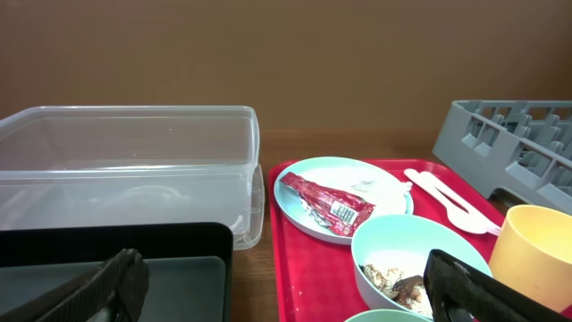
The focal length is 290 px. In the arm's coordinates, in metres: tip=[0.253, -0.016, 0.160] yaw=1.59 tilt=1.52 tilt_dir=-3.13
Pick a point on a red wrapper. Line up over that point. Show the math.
Red wrapper: pixel (342, 210)
Spot straight below the gripper: below the image
Offset right in the image ≈ 0.075 m
Offset up in the image ≈ 0.210 m
Image right, in the arm's axes = (cos(yaw), sin(yaw)) = (cos(1.59), sin(1.59)) = (-0.019, 1.000)
Image up, in the arm's axes = (-sin(yaw), cos(yaw)) = (-1.000, -0.019)
Move = offset right × image right + offset up × image up = 0.075 × (-0.019, 1.000) + 0.210 × (-1.000, -0.019) = (-0.211, 0.071) m
Goal = tip + move = (0.253, -0.016) + (-0.211, 0.071) = (0.042, 0.055) m
Distance to move = √((-0.211)² + 0.071²) = 0.223 m
Lined up already (within 0.02 m)? 0.223 ≥ 0.02, so no
